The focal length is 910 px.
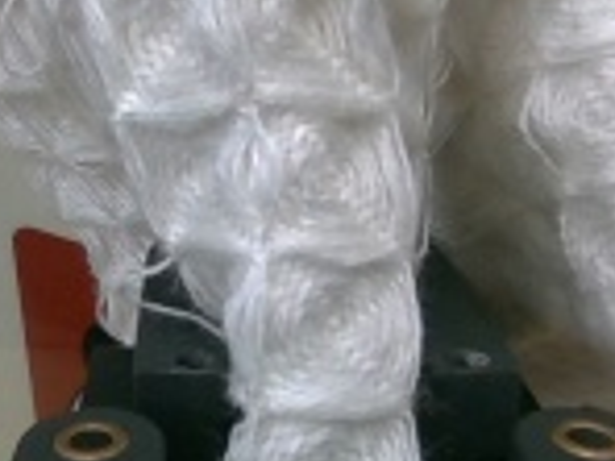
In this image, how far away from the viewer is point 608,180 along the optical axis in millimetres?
78

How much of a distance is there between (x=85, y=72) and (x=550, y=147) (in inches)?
1.61

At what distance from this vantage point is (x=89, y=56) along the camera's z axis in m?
0.076

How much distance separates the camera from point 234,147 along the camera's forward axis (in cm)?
7.1

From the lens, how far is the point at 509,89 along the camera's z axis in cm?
8.1

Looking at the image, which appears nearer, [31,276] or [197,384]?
[197,384]

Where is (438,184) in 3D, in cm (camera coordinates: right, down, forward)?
(1.3, -0.5, 9.2)

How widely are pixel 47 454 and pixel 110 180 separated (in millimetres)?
34

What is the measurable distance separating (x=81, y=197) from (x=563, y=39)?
0.164ft

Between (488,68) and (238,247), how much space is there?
28 millimetres

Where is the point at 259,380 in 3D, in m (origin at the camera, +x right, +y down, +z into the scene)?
(-0.004, 0.012, 0.072)

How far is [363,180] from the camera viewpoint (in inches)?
2.83

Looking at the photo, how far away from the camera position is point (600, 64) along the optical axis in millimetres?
77

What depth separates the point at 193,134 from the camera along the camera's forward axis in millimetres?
72

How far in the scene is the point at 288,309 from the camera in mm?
71

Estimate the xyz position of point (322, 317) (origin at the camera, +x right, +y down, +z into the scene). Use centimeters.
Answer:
(0.1, 0.7, 7.1)

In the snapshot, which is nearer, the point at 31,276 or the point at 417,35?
the point at 417,35

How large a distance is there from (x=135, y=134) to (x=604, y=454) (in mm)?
44

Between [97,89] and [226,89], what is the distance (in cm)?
1.3

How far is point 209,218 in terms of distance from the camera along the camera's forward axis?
0.073m
